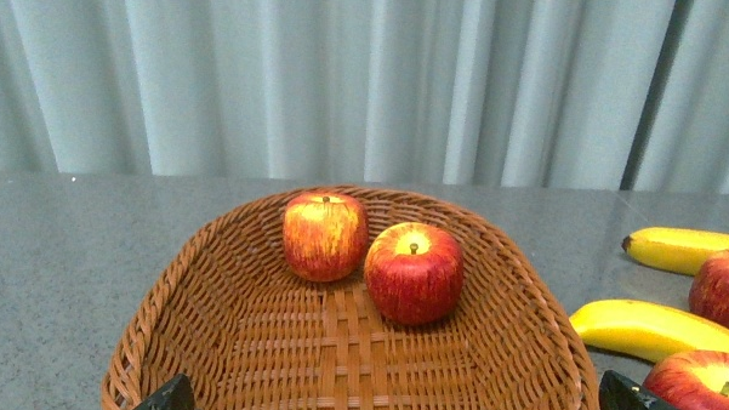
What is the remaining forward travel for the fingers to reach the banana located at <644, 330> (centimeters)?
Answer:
Something like 18.9 cm.
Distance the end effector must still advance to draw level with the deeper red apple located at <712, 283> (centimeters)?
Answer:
The deeper red apple located at <712, 283>: 22.3 cm.
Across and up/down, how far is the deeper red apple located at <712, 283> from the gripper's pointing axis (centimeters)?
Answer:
You'd move 26.1 cm to the right and 10.9 cm down.
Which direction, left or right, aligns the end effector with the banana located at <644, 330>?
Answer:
From what I can see, right.
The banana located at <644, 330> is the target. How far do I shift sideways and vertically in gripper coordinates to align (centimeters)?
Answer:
Aligning the claw with the banana located at <644, 330> in the gripper's frame takes 19.7 cm to the right and 12.6 cm down.
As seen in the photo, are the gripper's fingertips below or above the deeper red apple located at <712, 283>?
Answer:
In the photo, the gripper's fingertips are below the deeper red apple located at <712, 283>.
